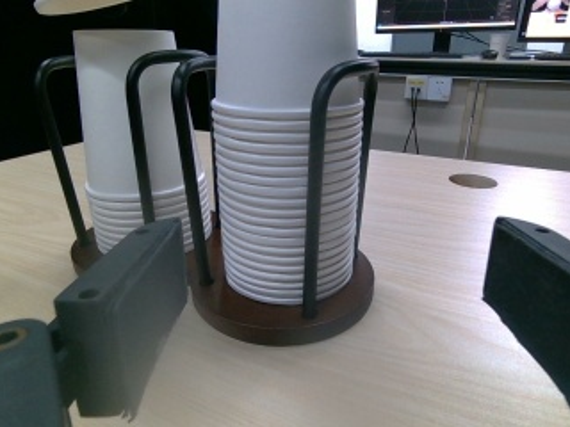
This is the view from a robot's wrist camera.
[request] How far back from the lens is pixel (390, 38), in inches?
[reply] 78.8
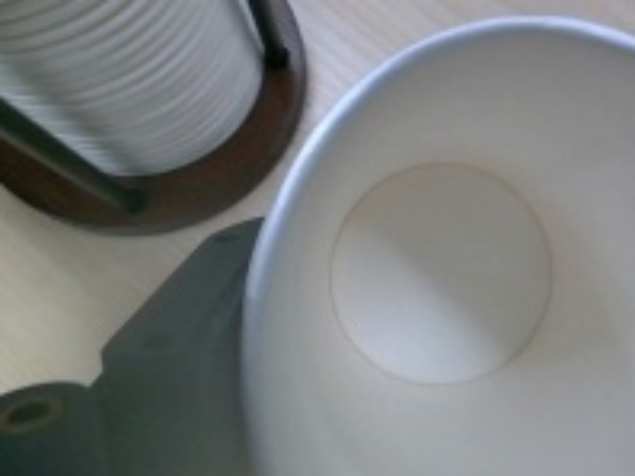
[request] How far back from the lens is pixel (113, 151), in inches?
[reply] 8.1
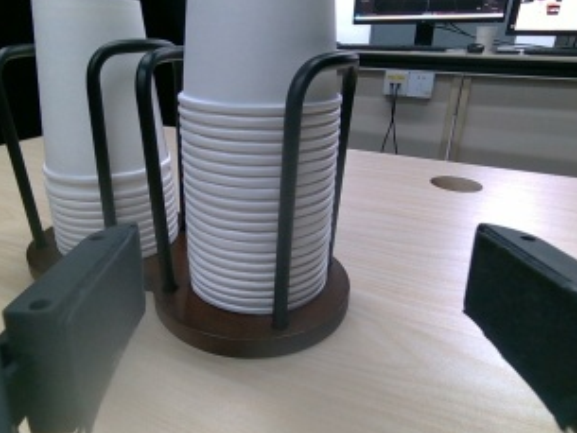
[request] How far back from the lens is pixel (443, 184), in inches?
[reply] 16.6
